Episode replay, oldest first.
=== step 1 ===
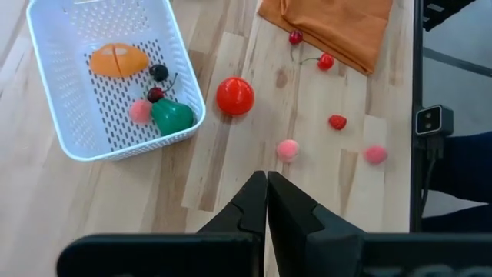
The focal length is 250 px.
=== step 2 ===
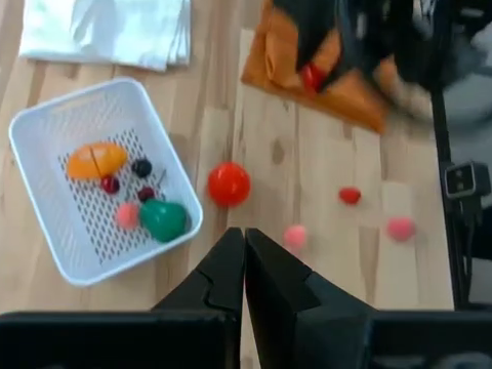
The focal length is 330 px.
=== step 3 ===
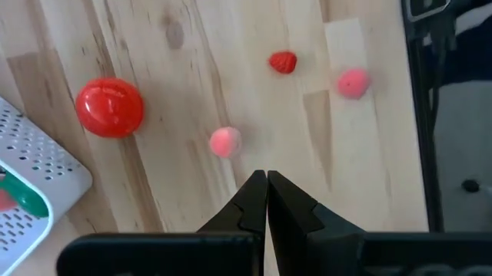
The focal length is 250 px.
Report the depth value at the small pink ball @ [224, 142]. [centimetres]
The camera is 23.9 centimetres from the small pink ball @ [224, 142].

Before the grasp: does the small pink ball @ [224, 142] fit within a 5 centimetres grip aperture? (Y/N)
Y

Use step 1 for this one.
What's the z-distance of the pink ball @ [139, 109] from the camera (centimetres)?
About 32.4 centimetres.

